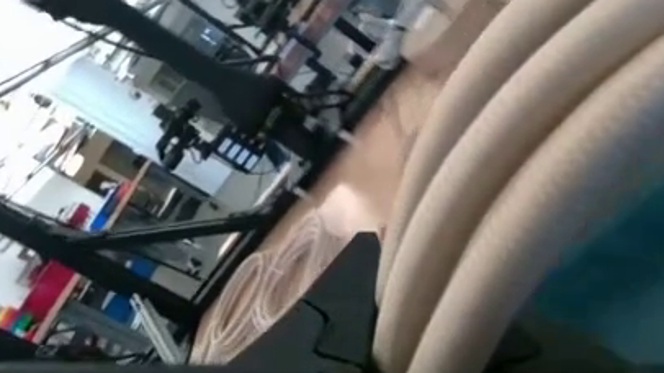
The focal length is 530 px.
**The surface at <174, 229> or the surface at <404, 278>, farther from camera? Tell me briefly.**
The farther one is the surface at <174, 229>.

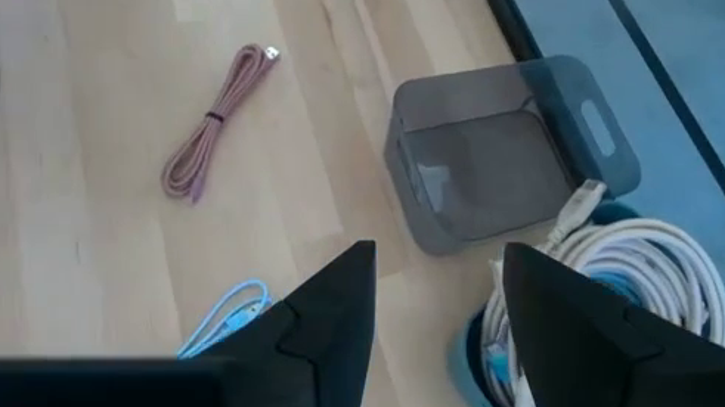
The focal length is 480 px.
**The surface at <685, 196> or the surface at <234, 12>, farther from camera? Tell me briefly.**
The farther one is the surface at <685, 196>.

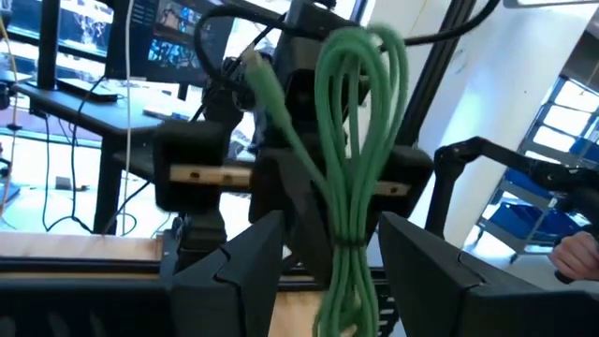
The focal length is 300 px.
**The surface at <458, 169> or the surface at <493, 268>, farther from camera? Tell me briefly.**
The farther one is the surface at <458, 169>.

